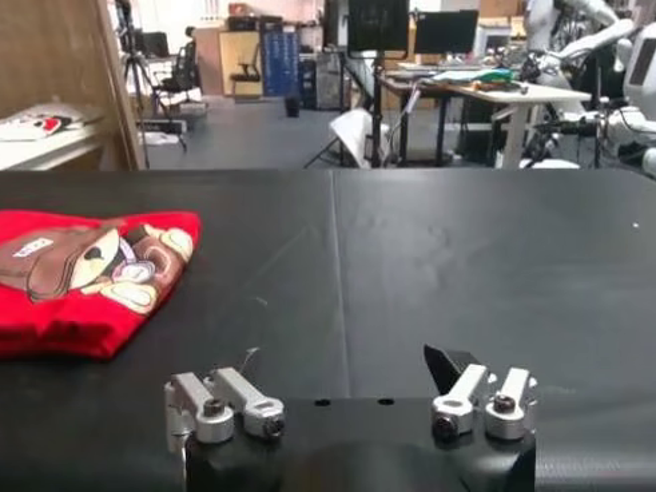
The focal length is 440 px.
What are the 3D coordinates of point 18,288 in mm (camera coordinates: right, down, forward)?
(-251, 34, 350)

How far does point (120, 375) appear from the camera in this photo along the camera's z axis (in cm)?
30.1

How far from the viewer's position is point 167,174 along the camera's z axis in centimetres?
72.6

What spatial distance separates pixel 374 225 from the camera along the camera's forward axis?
0.52 metres

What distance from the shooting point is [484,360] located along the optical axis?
1.013ft

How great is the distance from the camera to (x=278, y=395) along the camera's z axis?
284mm

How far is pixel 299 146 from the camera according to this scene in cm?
434.8

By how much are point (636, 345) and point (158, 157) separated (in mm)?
4210

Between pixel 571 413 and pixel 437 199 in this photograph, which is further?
pixel 437 199

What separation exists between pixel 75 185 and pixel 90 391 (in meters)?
0.50

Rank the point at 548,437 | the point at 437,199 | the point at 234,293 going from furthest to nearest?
the point at 437,199
the point at 234,293
the point at 548,437

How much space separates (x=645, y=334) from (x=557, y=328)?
0.208 feet

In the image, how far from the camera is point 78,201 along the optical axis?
24.35 inches

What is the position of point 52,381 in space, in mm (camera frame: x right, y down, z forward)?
(-189, 93, 296)

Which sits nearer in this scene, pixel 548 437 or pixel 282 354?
pixel 548 437

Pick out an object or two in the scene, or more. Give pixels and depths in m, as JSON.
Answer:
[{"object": "shirt", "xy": [40, 281], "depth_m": 0.355}]

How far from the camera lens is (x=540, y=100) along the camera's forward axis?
1.50 metres

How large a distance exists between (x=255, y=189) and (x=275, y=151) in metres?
3.61
